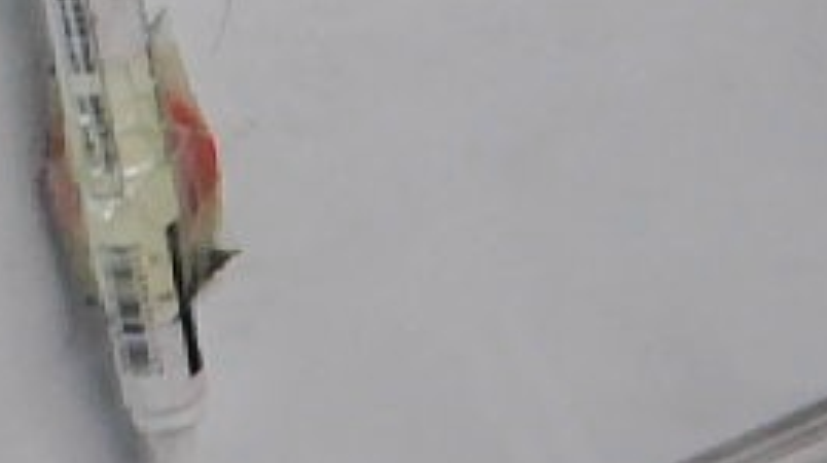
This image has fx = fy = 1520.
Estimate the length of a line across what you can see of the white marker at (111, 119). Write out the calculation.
Actual size ≈ 1.7 cm
Opposite edges: (64, 128), (161, 110)
Apparent size = √((161 − 64)² + (128 − 110)²) = 99 px
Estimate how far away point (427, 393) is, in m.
0.302
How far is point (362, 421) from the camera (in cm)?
29.9
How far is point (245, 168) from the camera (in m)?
0.277
